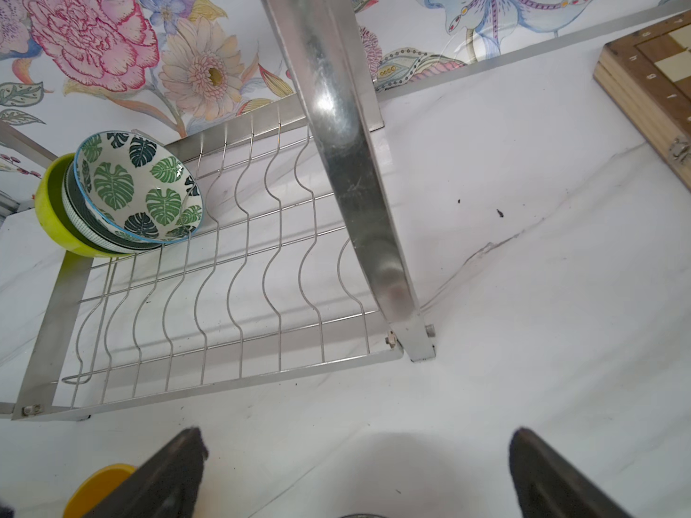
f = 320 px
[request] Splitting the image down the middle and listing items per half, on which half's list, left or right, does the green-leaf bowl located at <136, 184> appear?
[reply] Left
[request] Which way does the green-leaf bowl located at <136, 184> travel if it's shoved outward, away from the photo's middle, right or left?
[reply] Left
